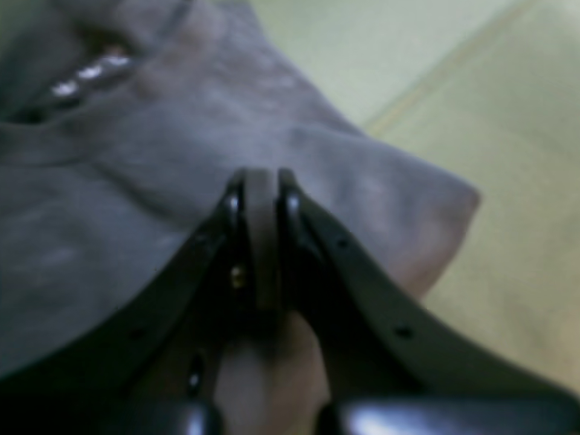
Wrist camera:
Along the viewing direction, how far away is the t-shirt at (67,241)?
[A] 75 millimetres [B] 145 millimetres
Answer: [B] 145 millimetres
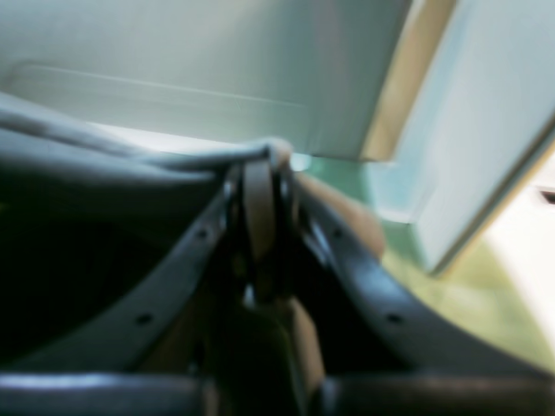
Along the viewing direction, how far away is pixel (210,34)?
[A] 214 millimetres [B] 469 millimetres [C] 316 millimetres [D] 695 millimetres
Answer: [B] 469 millimetres
